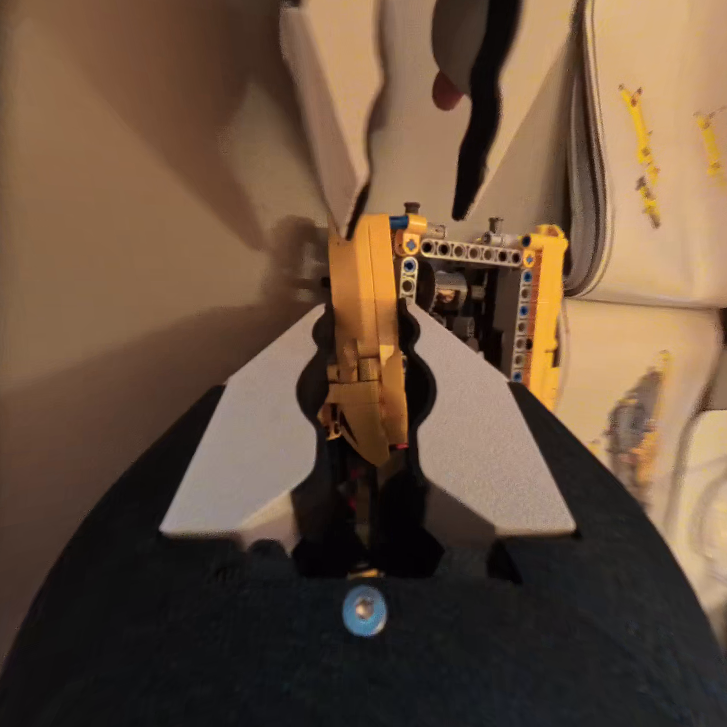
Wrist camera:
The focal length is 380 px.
What depth does the camera see the spot at pixel (173, 437) at? A rough figure will do.
~8cm.

What depth does the camera see the spot at pixel (346, 443) at? A rough figure will do.
~16cm.

What depth does the camera see the spot at pixel (688, 553) at? A rough figure will do.
~39cm.

What depth does the camera see the spot at pixel (191, 92) at? A rough figure will do.
~14cm.

What depth does the camera see the spot at pixel (699, 60) at? A rough figure will do.
~26cm.

What depth does the camera see the spot at pixel (600, 535) at? A rough figure will do.
~6cm.

What's the camera depth reading for the spot at pixel (215, 436)? A rough figure will do.
~8cm.

Taking depth into account, what's the distance between the spot at pixel (600, 535) and the spot at pixel (688, 553)? A rough figure will do.
~46cm.

